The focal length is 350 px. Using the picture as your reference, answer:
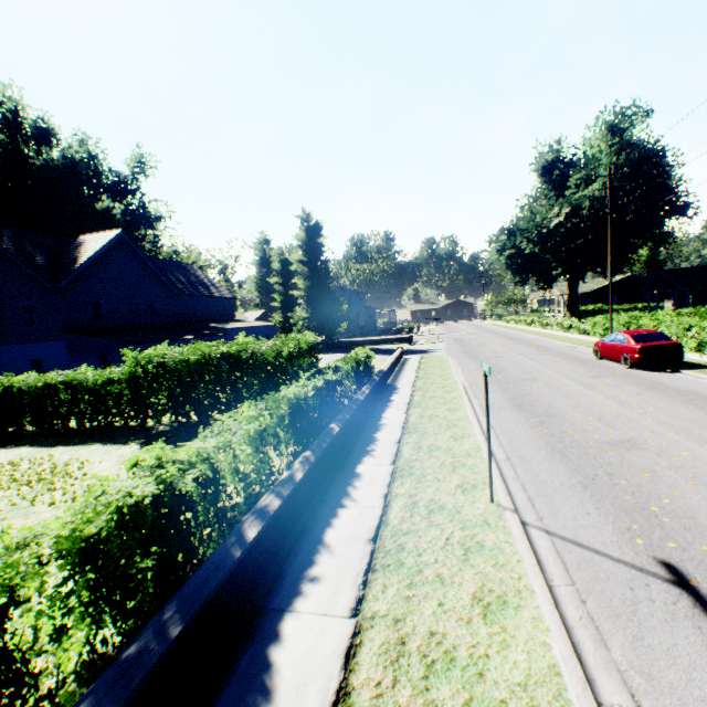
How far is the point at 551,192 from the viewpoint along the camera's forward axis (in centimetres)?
4228

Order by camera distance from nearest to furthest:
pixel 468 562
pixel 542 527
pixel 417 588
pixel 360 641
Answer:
1. pixel 360 641
2. pixel 417 588
3. pixel 468 562
4. pixel 542 527

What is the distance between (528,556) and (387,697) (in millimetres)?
2552

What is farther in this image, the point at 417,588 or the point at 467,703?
the point at 417,588

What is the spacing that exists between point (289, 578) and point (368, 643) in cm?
141

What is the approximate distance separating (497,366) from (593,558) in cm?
1630

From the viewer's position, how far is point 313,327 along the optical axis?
4056 centimetres

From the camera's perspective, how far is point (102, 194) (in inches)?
1624

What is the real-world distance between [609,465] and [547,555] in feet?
11.4

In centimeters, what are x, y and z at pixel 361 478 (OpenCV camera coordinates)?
(17, 257, 724)

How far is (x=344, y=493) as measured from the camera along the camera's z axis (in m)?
6.71

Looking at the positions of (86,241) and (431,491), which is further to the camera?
(86,241)

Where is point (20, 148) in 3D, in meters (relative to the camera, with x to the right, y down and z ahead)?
(-34.27, -21.09, 36.38)

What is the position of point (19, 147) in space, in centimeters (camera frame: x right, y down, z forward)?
(-3208, -1978, 3394)

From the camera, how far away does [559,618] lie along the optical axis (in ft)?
12.1

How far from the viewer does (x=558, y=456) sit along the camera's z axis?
773 cm

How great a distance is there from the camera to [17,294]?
74.0 feet

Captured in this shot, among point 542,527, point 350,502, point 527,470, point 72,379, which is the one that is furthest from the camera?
point 72,379

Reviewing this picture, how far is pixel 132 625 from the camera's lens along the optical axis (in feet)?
11.4

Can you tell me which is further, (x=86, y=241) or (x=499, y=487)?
(x=86, y=241)

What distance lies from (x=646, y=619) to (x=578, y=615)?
0.66 metres

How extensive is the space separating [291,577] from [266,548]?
48cm

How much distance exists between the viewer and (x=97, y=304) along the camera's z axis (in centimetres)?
2472
